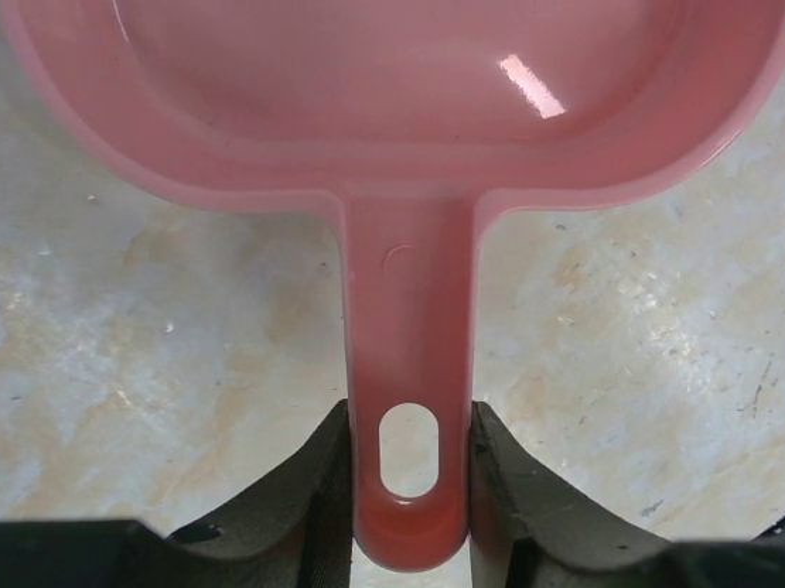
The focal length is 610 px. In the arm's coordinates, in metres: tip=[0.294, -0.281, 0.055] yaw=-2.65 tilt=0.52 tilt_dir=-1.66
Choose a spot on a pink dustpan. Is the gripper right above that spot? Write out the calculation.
Pink dustpan: pixel (399, 85)
Spot straight below the gripper: (414, 418)
Error right in the image ≈ 0.003 m
Error up in the image ≈ 0.074 m
Image right, in the arm's axes = (cos(yaw), sin(yaw)) = (cos(-2.65), sin(-2.65)) = (-0.882, -0.472)
Image up, in the arm's axes = (-sin(yaw), cos(yaw)) = (0.472, -0.882)
Move = error right * image right + error up * image up = 0.003 * (-0.882, -0.472) + 0.074 * (0.472, -0.882) = (0.032, -0.067) m
Goal = tip + move = (0.294, -0.281) + (0.032, -0.067) = (0.326, -0.348) m
Length of the move = sqrt(0.032^2 + (-0.067)^2) = 0.074 m
Lined up (within 0.02 m)? 0.074 >= 0.02, so no
